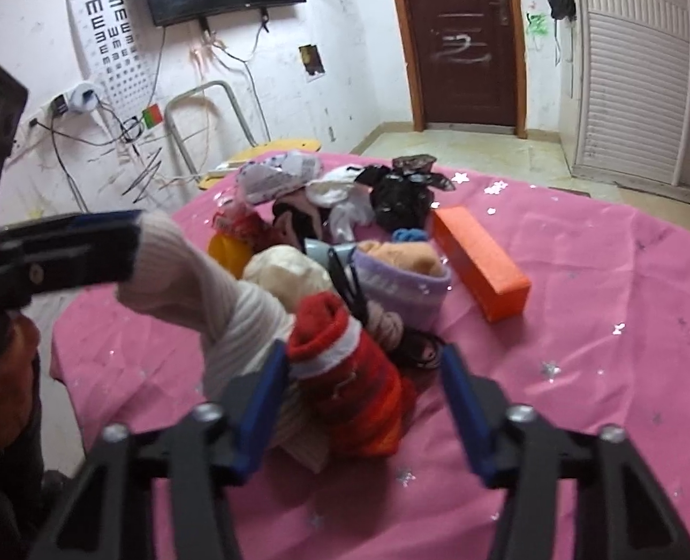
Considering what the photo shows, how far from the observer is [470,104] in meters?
2.128

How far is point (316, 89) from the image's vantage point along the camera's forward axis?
167.0cm

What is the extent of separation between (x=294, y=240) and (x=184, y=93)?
3.655ft

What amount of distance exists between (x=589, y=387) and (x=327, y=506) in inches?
5.47

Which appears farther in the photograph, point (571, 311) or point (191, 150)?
point (191, 150)

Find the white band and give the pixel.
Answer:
(331, 356)

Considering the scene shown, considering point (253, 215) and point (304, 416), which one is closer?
point (304, 416)

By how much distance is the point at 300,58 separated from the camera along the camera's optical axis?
1.486m

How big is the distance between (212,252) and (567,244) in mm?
264

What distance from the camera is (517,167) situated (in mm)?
1752

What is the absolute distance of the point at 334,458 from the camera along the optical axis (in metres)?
0.138

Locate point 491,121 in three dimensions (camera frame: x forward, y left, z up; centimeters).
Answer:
(215.1, -111.4, 122.2)

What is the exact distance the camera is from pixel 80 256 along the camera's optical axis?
2.99 inches

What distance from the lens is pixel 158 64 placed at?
0.821 metres

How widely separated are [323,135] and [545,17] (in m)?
1.747

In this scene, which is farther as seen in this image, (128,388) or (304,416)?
(128,388)

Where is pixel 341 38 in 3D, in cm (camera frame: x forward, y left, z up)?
(176.4, 4.9, 159.9)

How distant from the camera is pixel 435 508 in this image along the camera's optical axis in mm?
110
